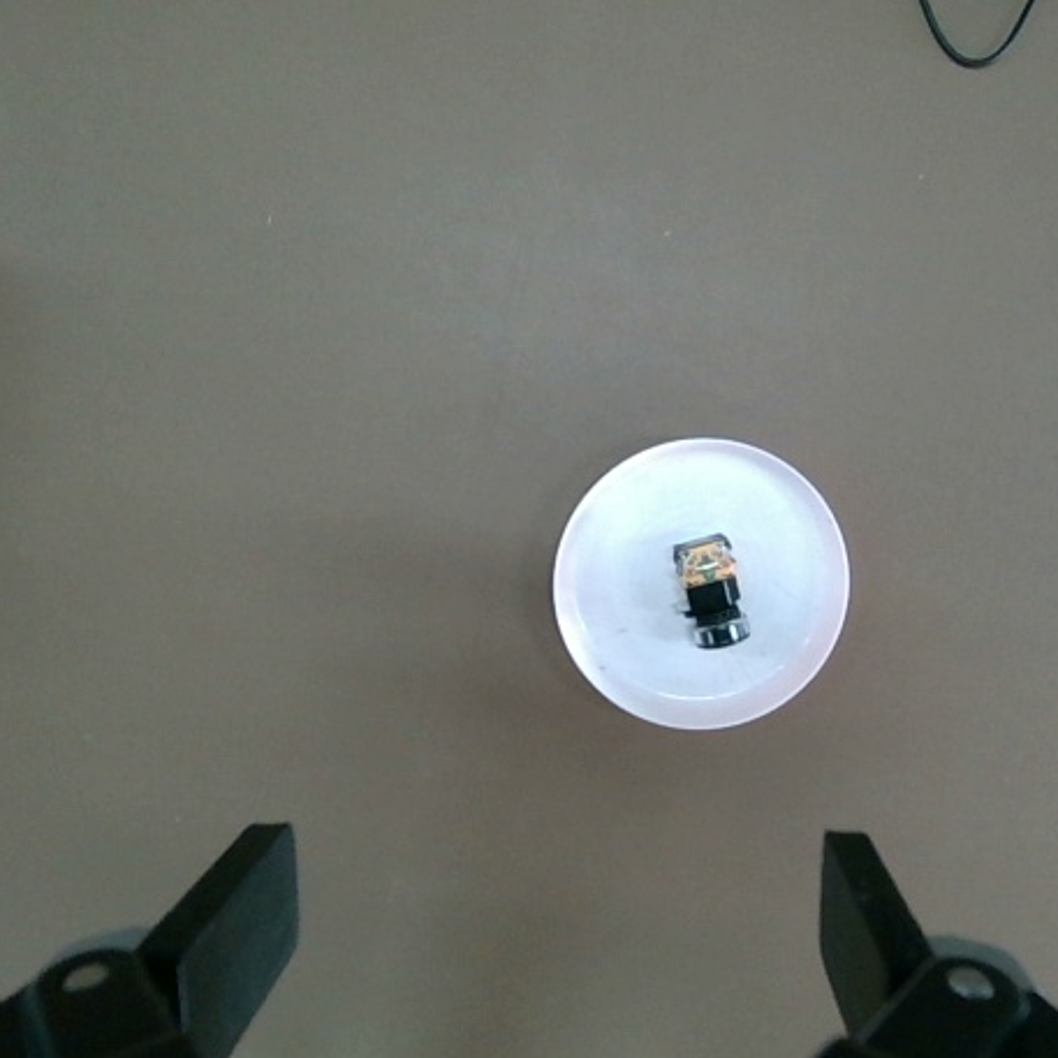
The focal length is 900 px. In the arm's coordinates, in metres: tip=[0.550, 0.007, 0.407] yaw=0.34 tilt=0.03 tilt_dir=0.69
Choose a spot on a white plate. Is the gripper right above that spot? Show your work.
White plate: pixel (684, 489)
Where the gripper would land: (585, 555)
Offset right in the image ≈ 0.062 m
Offset up in the image ≈ 0.040 m
Image right, in the arm's axes = (cos(yaw), sin(yaw)) = (cos(0.34), sin(0.34)) = (0.943, 0.333)
Image up, in the arm's axes = (-sin(yaw), cos(yaw)) = (-0.333, 0.943)
Move = offset right · image right + offset up · image up = 0.062 · (0.943, 0.333) + 0.040 · (-0.333, 0.943) = (0.045, 0.058) m
Target = tip + move = (0.550, 0.007) + (0.045, 0.058) = (0.595, 0.065) m
Distance to move = √(0.045² + 0.058²) = 0.073 m
Lined up (within 0.02 m)? 0.073 ≥ 0.02, so no
